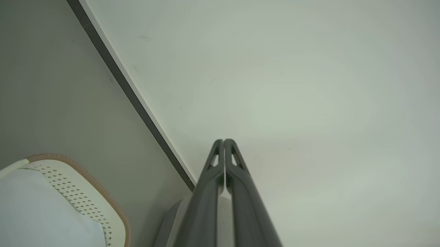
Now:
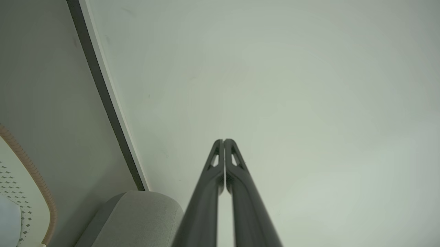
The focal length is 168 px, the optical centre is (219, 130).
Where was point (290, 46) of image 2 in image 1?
[307, 11]
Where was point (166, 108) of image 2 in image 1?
[199, 113]
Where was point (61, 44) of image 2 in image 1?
[100, 83]
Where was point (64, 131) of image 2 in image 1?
[121, 155]
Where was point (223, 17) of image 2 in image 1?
[228, 9]
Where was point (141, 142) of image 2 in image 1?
[185, 151]
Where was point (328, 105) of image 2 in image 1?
[371, 61]
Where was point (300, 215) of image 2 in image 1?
[368, 193]
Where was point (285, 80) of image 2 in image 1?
[311, 49]
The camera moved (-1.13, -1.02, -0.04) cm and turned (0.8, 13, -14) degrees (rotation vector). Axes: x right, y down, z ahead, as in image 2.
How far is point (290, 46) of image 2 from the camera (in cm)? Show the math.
In image 1: (307, 11)
Lens distortion: small
With the camera's turn undone = (307, 11) rotated by (-0.8, -13, 14) degrees = (285, 44)
Disparity in x = 285 - 290 = -5 px, too small to triangulate
Estimated depth: about 54.3 cm
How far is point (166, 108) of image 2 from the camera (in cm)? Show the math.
In image 1: (199, 113)
Lens distortion: small
With the camera's turn undone = (199, 113) rotated by (-0.8, -13, 14) degrees = (164, 105)
Disparity in y = 105 - 108 = -3 px, too small to triangulate
Estimated depth: about 67.8 cm
